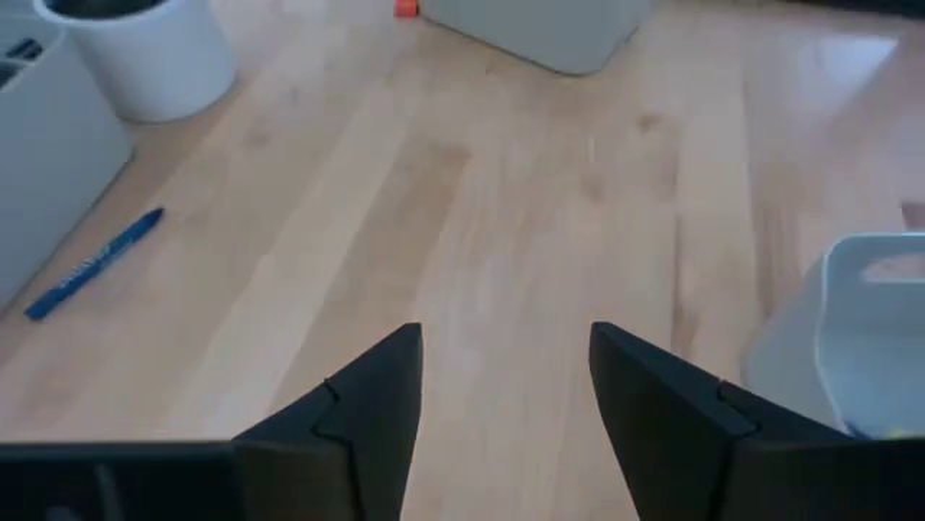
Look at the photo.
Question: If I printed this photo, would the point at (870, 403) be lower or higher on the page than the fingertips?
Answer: The point at (870, 403) is lower in the photo.

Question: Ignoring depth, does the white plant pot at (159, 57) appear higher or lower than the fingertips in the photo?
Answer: In the photo, the white plant pot at (159, 57) appears higher than the fingertips.

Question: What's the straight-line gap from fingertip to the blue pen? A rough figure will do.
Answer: The distance from the fingertips to the blue pen is 27 cm.

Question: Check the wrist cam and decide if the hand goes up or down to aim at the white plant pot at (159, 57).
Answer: In my own camera frame, to point at the white plant pot at (159, 57) I have to go up.

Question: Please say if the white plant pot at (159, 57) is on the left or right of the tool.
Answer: Measured against the claw, the white plant pot at (159, 57) lies left.

